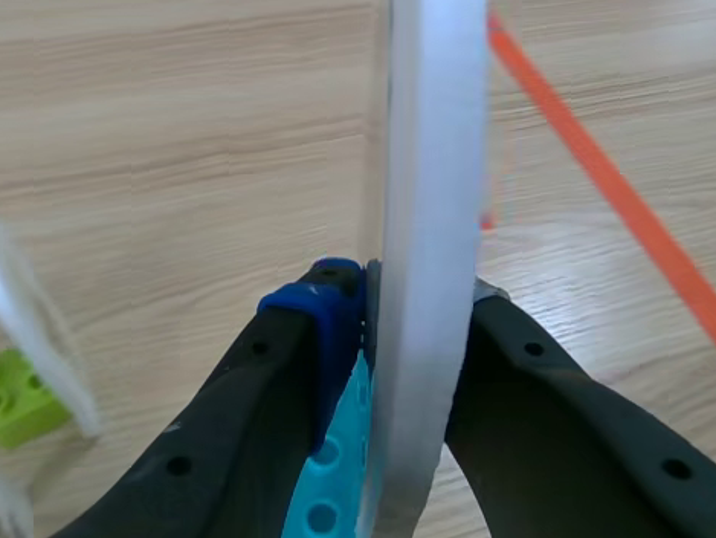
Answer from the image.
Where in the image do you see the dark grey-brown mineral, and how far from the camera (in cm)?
I can't find the dark grey-brown mineral in this picture.
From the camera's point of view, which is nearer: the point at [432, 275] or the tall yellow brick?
There isn't a tall yellow brick in this view.
Where in the image do you see the small green brick, and how far from the camera (in cm)?
[19, 396], 21cm
depth of the point at [32, 517]
A rough figure will do.
I'd say 21cm.
